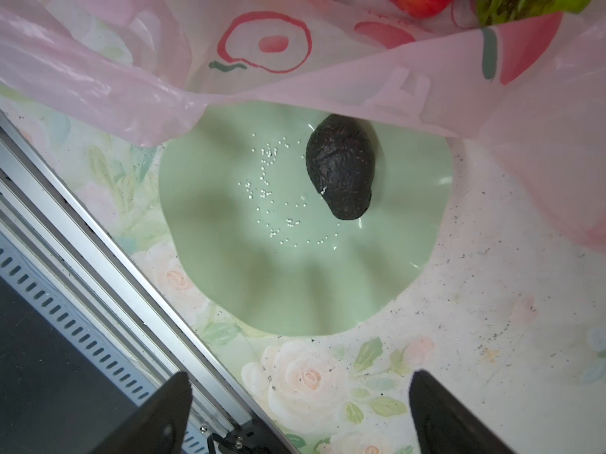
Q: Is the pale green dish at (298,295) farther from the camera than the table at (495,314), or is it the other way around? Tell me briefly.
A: The table is farther.
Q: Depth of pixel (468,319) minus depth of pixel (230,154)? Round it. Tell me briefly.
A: Approximately 7cm.
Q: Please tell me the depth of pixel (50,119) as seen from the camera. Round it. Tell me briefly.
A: Close to 24cm.
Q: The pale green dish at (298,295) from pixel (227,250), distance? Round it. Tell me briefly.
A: About 8cm apart.
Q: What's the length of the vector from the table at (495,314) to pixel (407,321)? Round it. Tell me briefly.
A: Somewhere around 11cm.
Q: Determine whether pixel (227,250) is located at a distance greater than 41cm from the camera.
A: no
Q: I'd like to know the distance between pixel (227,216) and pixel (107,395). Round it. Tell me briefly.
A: Estimated: 29cm.
